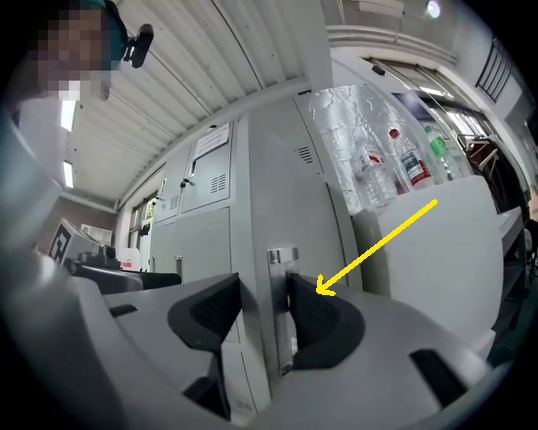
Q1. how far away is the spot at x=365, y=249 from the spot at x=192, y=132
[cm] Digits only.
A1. 204.0

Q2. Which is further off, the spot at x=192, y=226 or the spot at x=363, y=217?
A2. spot at x=192, y=226

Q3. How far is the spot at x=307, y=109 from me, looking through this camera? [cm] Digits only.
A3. 39.3

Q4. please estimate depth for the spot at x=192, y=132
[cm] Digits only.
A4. 138.1

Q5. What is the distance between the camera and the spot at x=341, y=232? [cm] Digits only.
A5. 25.6

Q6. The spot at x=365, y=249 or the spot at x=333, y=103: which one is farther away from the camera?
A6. spot at x=333, y=103

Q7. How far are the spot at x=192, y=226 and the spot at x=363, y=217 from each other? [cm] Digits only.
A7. 53.2

